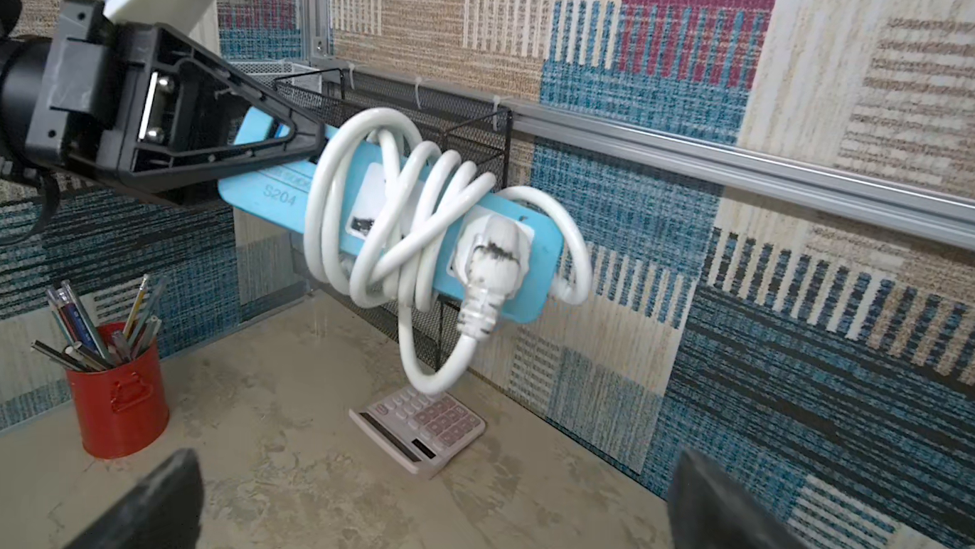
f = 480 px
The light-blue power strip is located 16.2 cm from the end effector's fingertips.
